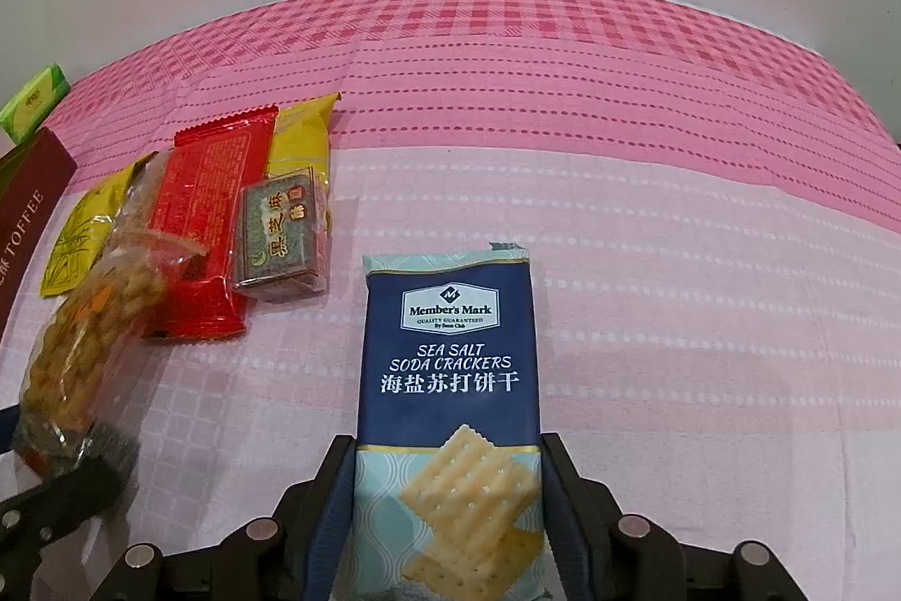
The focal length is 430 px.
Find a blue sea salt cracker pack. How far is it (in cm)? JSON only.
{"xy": [448, 515], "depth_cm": 10.2}
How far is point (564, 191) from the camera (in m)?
0.17
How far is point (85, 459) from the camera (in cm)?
10.7
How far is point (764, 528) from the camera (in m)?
0.10
